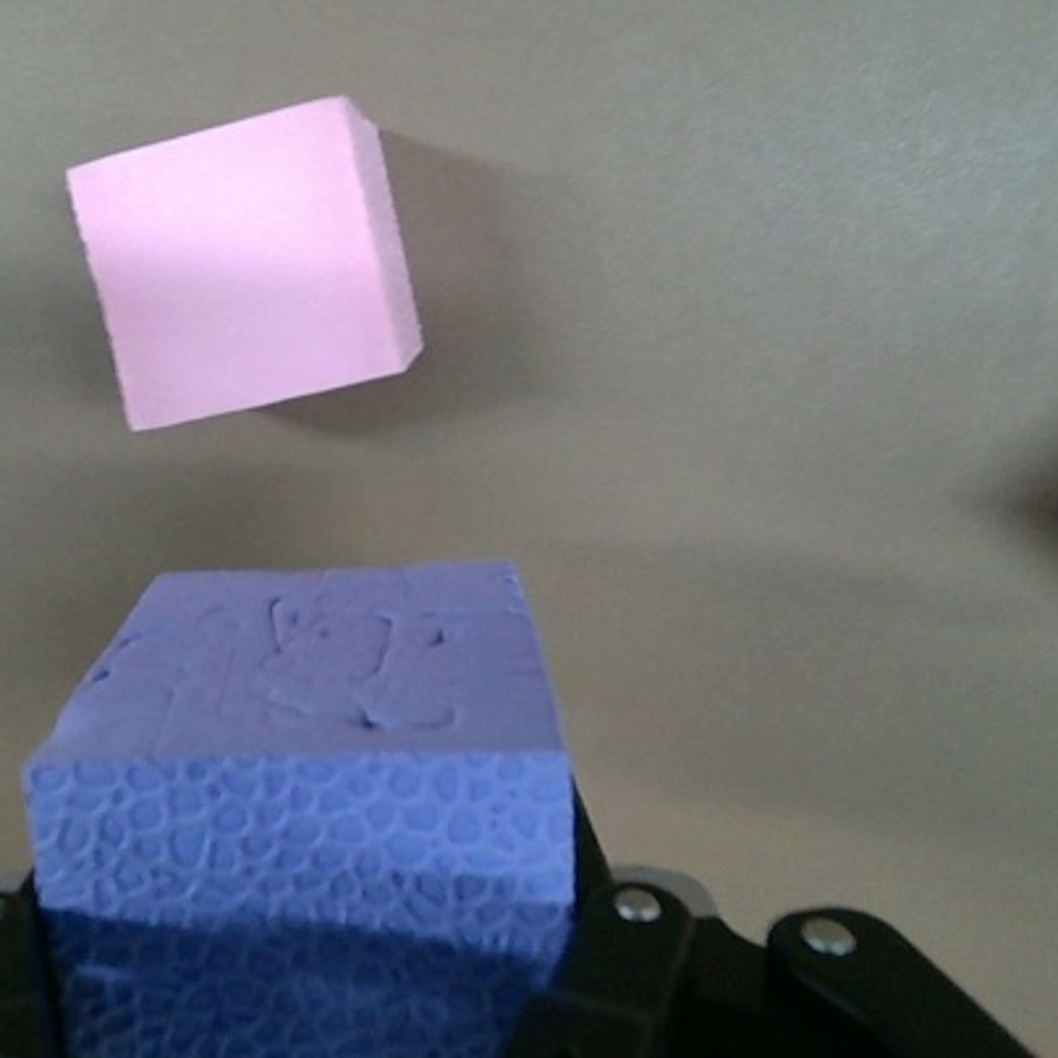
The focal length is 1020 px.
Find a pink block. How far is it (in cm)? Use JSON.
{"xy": [244, 247], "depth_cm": 21.4}
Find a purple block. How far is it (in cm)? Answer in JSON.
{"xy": [302, 763], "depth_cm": 10.7}
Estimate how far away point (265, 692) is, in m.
0.123
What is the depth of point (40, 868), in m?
0.112
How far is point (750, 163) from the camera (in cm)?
25.5
